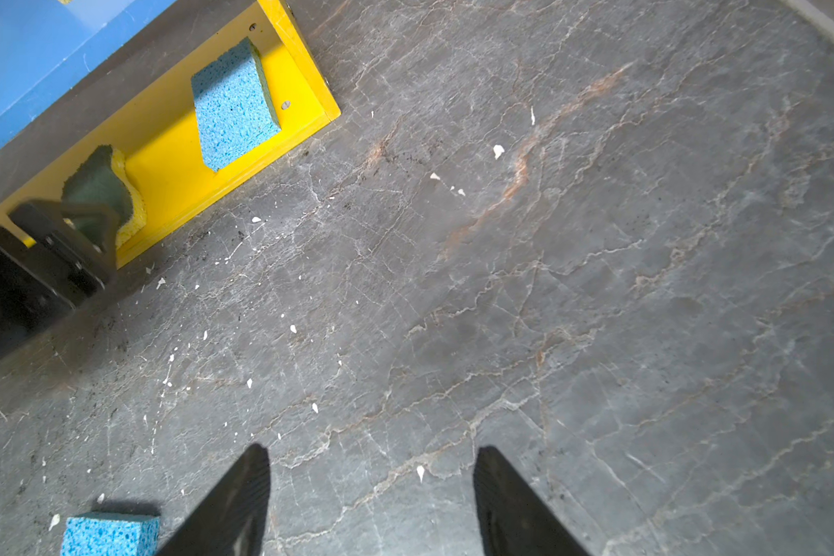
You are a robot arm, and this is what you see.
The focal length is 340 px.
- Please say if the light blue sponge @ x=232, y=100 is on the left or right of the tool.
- Left.
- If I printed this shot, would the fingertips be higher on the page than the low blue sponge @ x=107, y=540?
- Yes.
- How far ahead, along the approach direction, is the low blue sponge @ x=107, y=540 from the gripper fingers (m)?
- 0.07 metres.
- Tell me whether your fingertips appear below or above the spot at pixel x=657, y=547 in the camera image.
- Above.
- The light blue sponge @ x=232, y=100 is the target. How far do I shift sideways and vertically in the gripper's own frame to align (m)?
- Left by 0.14 metres, up by 0.07 metres.
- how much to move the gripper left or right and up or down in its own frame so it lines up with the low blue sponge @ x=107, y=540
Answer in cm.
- Left by 19 centimetres, down by 18 centimetres.
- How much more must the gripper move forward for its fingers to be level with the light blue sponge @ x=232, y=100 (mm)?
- 291 millimetres.
